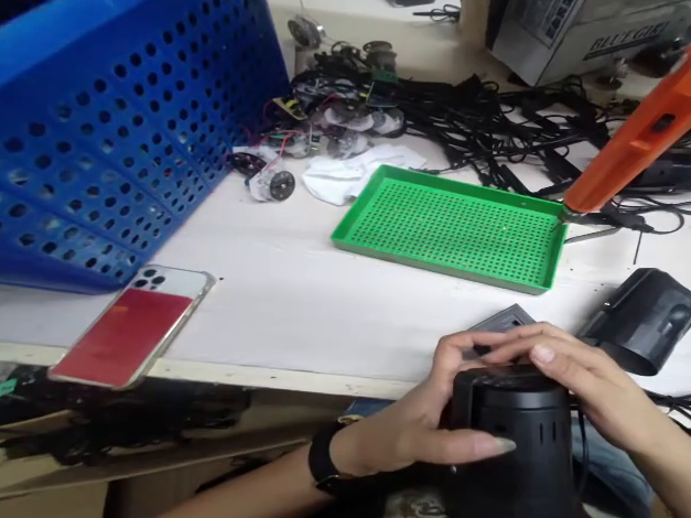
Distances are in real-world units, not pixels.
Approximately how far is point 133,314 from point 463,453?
361 mm

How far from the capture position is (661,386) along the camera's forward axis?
274 millimetres

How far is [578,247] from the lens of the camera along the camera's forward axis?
14.47 inches

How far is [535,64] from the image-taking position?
0.475m

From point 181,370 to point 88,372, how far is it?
80 mm

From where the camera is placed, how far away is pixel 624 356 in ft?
0.831

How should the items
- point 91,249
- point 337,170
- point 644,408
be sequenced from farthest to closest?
point 337,170 → point 91,249 → point 644,408

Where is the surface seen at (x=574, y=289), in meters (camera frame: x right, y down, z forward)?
(0.251, 0.046, 0.341)

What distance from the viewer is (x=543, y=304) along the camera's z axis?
339mm

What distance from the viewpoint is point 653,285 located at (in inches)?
10.47

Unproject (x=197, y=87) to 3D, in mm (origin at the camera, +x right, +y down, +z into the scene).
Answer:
(-129, -213, 393)

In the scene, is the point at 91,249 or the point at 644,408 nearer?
the point at 644,408

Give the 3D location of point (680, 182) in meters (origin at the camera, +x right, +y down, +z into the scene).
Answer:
(0.402, -0.127, 0.335)

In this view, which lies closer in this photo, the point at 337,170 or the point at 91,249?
the point at 91,249

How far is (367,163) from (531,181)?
8.44 inches

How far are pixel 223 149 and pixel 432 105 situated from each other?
286 mm

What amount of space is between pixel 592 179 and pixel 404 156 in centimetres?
28.1

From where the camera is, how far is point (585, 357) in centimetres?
20.9

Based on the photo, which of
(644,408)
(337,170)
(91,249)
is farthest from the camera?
(337,170)

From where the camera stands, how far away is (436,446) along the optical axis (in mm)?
189

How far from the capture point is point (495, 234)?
38.4cm

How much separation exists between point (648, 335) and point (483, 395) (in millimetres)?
176
